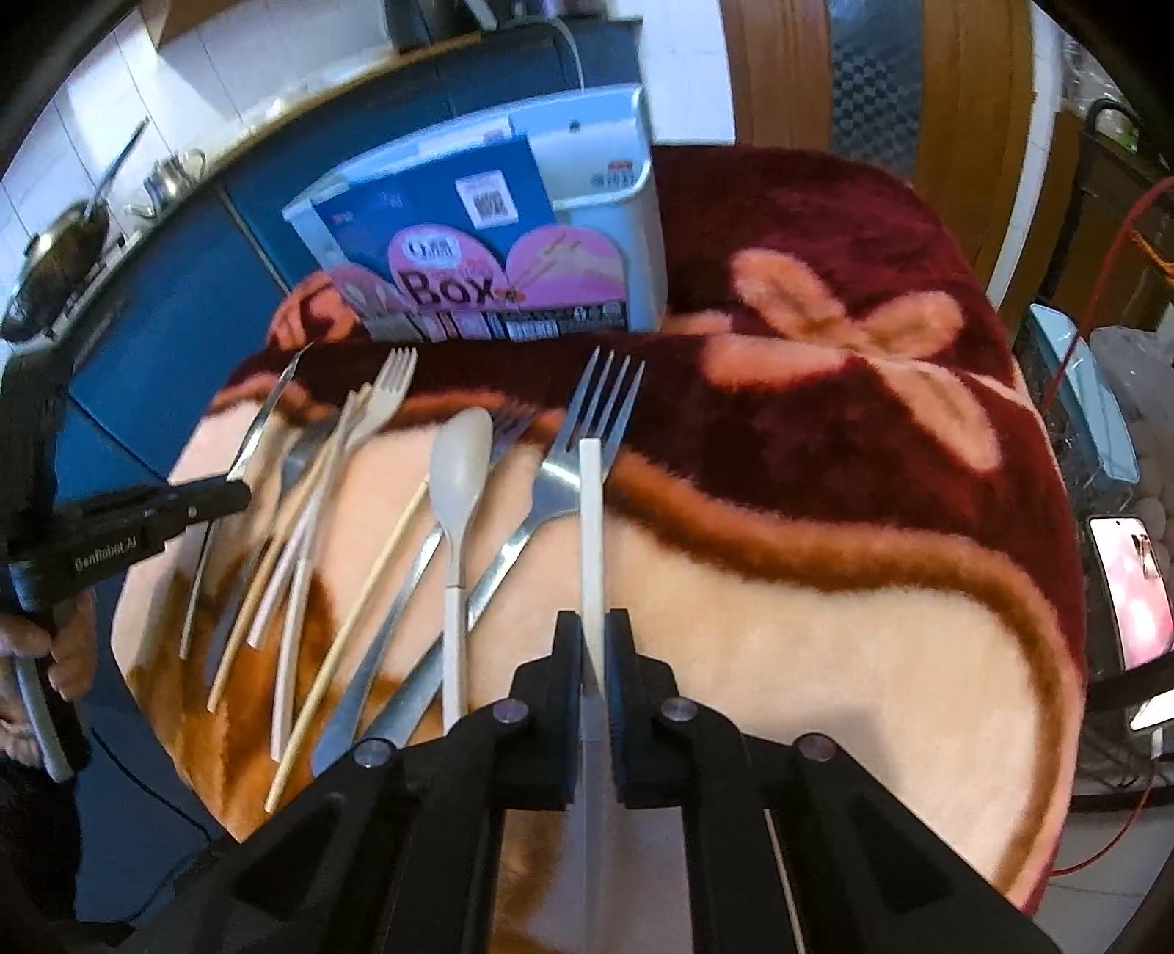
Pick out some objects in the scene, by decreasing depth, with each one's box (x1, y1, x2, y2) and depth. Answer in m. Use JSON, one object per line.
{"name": "white plastic fork", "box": [271, 349, 417, 762], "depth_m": 0.212}
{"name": "wooden chopstick", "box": [207, 426, 339, 712], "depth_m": 0.191}
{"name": "silver metal fork", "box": [310, 407, 535, 776], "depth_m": 0.183}
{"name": "white spoon", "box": [429, 407, 492, 732], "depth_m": 0.167}
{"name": "silver metal fork", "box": [362, 349, 645, 746], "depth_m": 0.161}
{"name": "wooden chopstick", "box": [264, 480, 428, 813], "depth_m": 0.144}

